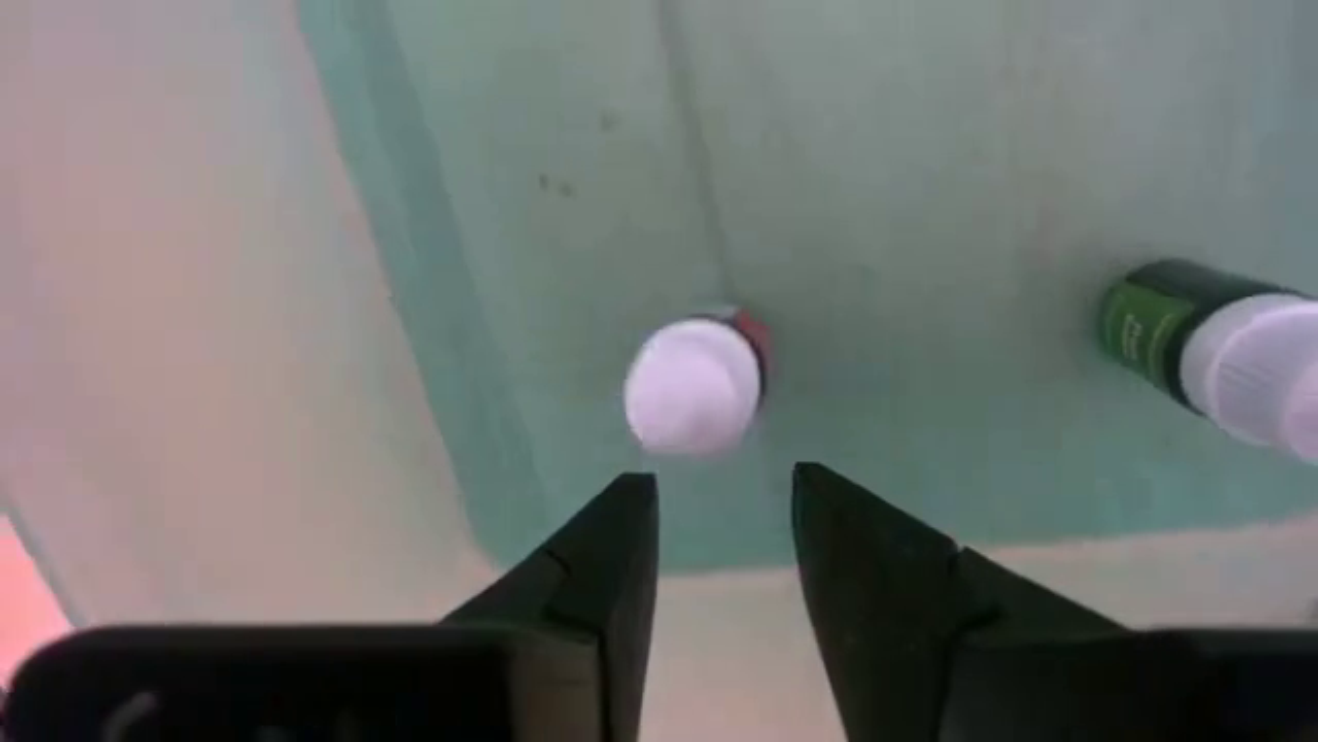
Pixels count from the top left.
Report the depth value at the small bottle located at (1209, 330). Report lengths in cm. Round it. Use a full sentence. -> The camera is separated from the small bottle located at (1209, 330) by 8 centimeters.
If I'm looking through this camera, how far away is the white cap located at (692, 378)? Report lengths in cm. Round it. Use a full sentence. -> The camera depth at the white cap located at (692, 378) is 8 centimeters.
